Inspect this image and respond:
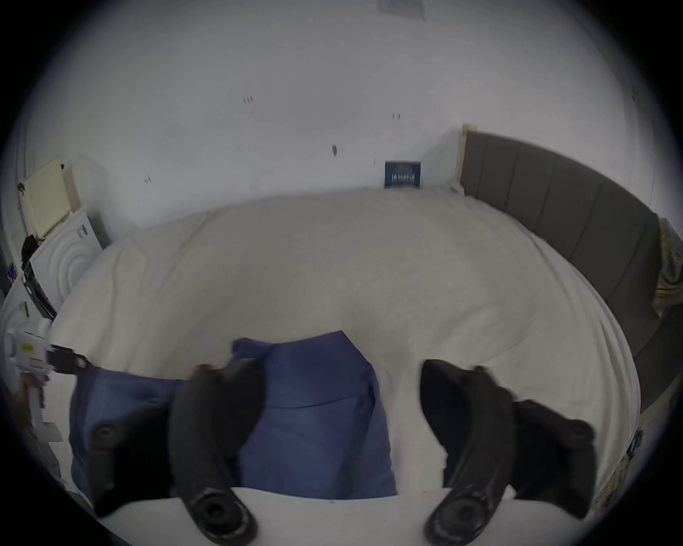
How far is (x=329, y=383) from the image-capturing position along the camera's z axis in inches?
8.38

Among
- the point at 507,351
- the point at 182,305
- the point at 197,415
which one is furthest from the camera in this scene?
the point at 182,305

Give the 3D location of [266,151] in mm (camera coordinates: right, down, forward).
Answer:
(-317, -512, 717)

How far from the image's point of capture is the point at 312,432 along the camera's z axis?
173 mm

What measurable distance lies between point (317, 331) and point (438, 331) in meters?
0.174

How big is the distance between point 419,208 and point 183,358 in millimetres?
705

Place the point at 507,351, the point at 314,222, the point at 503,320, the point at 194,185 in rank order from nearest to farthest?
the point at 507,351, the point at 503,320, the point at 314,222, the point at 194,185

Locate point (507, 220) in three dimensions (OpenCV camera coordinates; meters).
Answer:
(0.527, -0.167, 0.489)

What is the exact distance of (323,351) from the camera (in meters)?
0.245

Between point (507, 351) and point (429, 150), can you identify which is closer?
point (507, 351)

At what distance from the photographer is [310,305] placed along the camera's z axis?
31.7cm

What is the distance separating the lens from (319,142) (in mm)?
726

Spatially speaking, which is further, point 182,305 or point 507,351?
point 182,305

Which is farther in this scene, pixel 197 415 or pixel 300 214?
pixel 300 214

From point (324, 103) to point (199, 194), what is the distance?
70.2cm

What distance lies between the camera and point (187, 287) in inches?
14.17

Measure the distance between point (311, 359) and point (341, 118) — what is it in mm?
858

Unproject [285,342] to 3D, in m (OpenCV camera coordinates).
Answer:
(-0.078, 0.096, 0.264)

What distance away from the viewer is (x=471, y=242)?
420mm

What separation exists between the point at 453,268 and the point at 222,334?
42.9 centimetres

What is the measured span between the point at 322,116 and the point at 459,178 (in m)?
0.665

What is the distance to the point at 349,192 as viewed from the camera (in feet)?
2.511

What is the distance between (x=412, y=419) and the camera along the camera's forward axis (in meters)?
0.178
